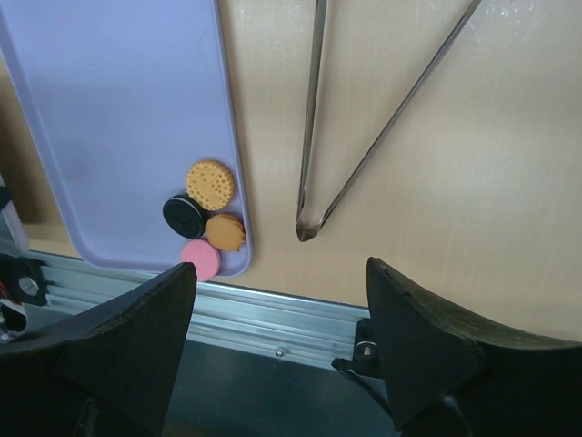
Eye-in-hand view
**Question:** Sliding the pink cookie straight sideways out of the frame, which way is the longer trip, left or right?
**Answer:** right

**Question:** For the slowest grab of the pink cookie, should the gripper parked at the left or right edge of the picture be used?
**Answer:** right

